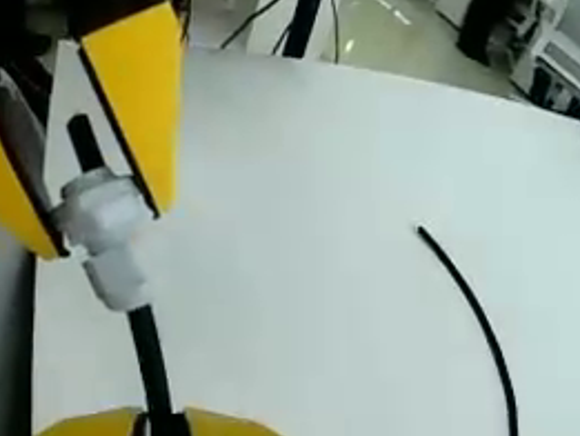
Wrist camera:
Question: Does the gap between the lens and the surface at [341, 348] exceed 61 centimetres? True or false?
Answer: False.

Question: Give me the range from the camera to the surface at [167, 205]. Tell me briefly.
Answer: Looks like 10.7 centimetres.

Question: Estimate the distance between the camera and the surface at [14, 210]. Tell me briefly.
Answer: Around 9.0 centimetres.

Question: Distance of the surface at [454, 161] from camera < 100 centimetres? True or false?
Answer: True.

Question: How far from the camera would you say the surface at [274, 241] is? Tell me briefly.
Answer: 36.4 centimetres or so.

Question: Say the depth of the surface at [50, 363]. Tell me briefly.
Answer: Looks like 23.5 centimetres.

